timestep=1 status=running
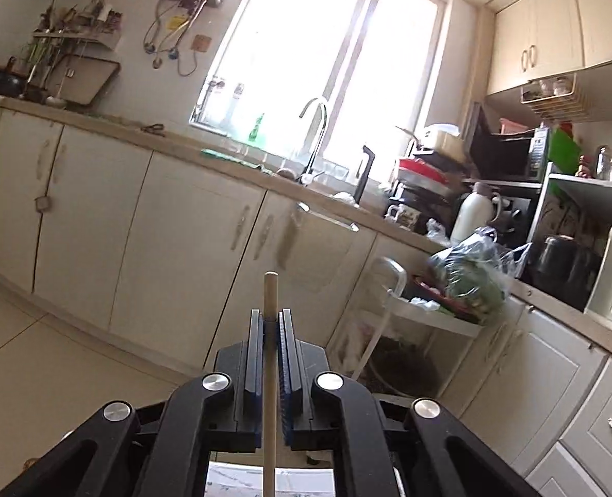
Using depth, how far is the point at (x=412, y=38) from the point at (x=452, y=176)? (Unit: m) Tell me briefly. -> Just about 0.89 metres.
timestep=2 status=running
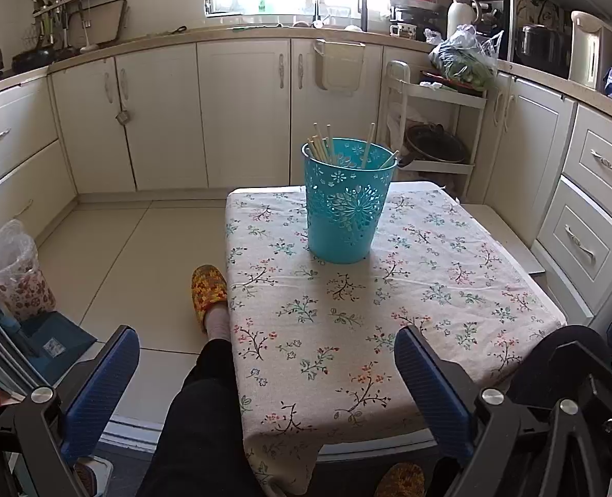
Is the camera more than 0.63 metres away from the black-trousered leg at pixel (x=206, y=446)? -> No
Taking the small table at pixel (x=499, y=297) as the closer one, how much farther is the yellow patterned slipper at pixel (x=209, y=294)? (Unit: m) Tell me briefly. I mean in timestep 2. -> 0.40 metres farther.
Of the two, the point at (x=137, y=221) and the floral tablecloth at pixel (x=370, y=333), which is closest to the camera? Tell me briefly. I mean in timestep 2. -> The floral tablecloth at pixel (x=370, y=333), I think.
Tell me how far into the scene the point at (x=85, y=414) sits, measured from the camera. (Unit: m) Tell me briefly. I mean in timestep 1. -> 0.65 metres from the camera.
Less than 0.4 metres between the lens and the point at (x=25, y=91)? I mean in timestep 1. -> No
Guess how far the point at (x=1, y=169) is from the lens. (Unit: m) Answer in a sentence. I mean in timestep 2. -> The depth is 0.77 metres.
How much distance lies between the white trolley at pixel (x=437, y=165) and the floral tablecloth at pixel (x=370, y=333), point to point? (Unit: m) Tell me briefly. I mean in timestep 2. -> ~0.96 metres
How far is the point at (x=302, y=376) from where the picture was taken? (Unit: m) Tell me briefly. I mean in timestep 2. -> 0.32 metres.
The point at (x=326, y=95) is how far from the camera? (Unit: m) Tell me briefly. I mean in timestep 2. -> 1.18 metres from the camera.
